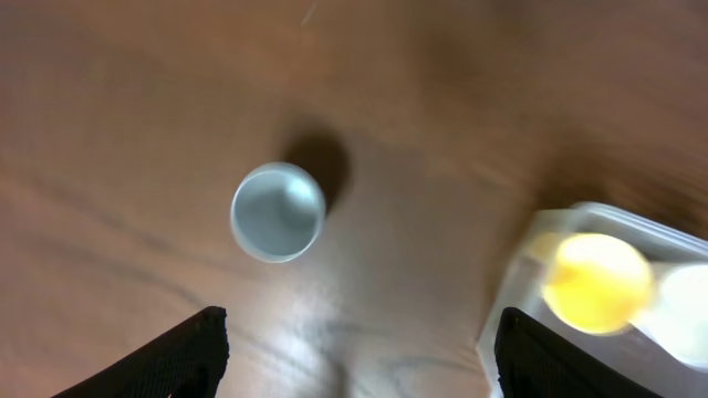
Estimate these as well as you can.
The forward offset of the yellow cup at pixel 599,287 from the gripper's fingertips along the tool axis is 0.16 metres.
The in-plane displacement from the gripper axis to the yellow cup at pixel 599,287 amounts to 0.20 metres right and 0.12 metres down.
